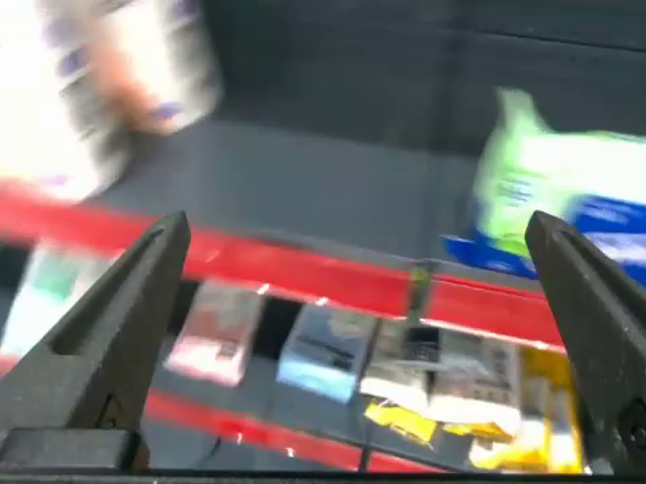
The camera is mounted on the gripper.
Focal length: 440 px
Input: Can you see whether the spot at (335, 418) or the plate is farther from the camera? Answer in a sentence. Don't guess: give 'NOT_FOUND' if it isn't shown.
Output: NOT_FOUND
Input: Where in the image do you see the green-and-blue pack, and how far from the camera (in centimeters)? Don't guess: give 'NOT_FOUND' if it isn't shown.
Output: (621, 188), 25.2 cm
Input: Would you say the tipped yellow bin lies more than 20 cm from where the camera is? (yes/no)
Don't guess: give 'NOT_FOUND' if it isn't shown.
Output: NOT_FOUND
Input: The spot at (537, 145) — depth? Answer in a sentence.
Output: I'd say 25.7 cm.
Input: Let me check the distance from the spot at (120, 84) to the spot at (460, 219). Answer in a sentence.
Output: They're about 32.7 cm apart.
